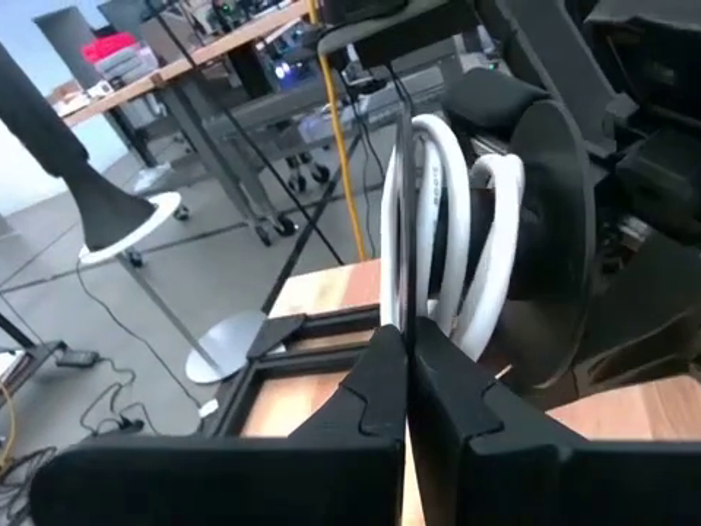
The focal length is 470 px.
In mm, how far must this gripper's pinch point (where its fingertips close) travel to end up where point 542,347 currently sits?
37

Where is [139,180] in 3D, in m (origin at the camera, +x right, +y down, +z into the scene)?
(-1.419, -0.555, 3.210)

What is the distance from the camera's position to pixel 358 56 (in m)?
0.694

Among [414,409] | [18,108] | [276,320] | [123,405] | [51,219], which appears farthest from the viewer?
[51,219]

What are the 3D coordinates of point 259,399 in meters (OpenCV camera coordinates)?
(-0.097, 0.145, 0.502)

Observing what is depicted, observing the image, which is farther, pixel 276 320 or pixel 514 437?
pixel 276 320

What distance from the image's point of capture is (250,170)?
2451mm

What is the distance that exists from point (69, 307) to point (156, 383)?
153.3 centimetres

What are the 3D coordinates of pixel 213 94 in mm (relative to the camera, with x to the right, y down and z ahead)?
(-656, -811, 2291)

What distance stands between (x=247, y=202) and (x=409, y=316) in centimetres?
251.4

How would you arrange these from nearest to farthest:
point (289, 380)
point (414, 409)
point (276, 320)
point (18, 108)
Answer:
point (414, 409), point (289, 380), point (276, 320), point (18, 108)

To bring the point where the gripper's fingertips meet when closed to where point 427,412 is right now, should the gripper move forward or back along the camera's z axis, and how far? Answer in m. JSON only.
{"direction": "back", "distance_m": 0.030}

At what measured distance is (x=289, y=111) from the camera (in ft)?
6.927

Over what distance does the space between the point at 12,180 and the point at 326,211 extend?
4025 millimetres

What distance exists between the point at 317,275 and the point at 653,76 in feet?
1.791

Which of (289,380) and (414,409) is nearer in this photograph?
(414,409)

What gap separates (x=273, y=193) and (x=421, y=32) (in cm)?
221.6

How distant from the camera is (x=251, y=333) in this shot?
1.984m

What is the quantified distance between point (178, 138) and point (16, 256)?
225.2 centimetres

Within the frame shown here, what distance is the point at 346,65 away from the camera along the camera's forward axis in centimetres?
76.8

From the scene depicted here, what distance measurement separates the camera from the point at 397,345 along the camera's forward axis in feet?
0.302

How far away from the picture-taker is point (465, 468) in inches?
2.41

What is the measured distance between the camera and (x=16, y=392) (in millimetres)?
2444

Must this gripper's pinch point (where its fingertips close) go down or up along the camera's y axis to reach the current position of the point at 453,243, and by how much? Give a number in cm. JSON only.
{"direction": "up", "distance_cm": 2.4}

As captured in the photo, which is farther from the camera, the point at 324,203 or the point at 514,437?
the point at 324,203

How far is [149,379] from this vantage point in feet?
6.753

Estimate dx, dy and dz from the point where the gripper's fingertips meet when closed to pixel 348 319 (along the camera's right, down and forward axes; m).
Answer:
(-0.015, 0.040, 0.402)
